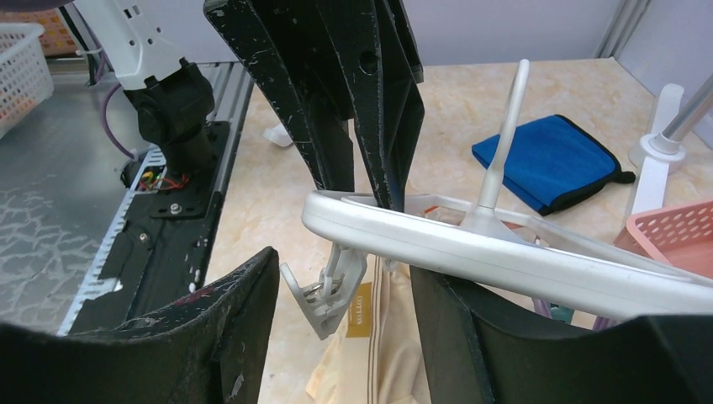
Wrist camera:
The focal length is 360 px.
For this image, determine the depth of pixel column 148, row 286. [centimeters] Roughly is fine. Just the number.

40

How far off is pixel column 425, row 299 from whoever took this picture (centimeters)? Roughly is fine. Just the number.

12

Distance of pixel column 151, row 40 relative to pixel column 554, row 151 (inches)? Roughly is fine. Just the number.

21

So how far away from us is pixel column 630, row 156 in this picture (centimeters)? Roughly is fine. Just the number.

52

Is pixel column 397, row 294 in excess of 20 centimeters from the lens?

yep

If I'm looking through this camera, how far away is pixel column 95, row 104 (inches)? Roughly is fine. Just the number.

25

